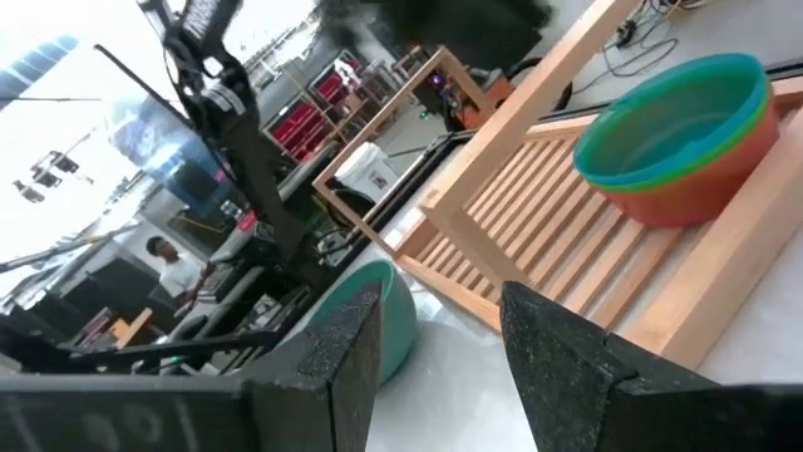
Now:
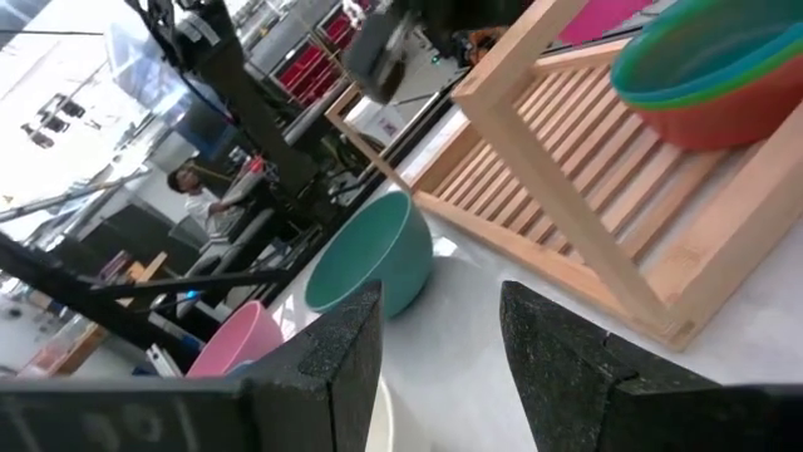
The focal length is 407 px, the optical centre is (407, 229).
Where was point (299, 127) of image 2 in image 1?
[291, 184]
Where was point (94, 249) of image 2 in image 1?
[77, 305]
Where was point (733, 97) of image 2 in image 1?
[681, 182]
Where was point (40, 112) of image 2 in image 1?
[33, 168]
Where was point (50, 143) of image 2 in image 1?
[41, 198]
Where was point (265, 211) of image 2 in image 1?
[254, 269]
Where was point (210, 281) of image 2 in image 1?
[194, 346]
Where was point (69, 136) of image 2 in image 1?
[60, 191]
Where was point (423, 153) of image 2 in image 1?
[408, 215]
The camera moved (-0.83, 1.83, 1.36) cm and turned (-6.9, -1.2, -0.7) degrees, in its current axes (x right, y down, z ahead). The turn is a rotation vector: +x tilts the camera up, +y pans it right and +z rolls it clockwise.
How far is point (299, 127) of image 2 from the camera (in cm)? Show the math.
Same point in image 1: (291, 184)
Lens distortion: small
Without the rotation = (291, 184) rotated by (6.9, 1.2, 0.7) degrees = (299, 132)
Parallax in y = 132 - 127 = 5 px, too small to triangulate
Estimated depth ≈ 124.5 cm
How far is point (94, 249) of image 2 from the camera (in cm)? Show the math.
Same point in image 1: (77, 305)
Lens distortion: small
Without the rotation = (77, 305) rotated by (6.9, 1.2, 0.7) degrees = (95, 250)
Parallax in x = 95 - 94 = 1 px, too small to triangulate
Estimated depth ≈ 316.9 cm
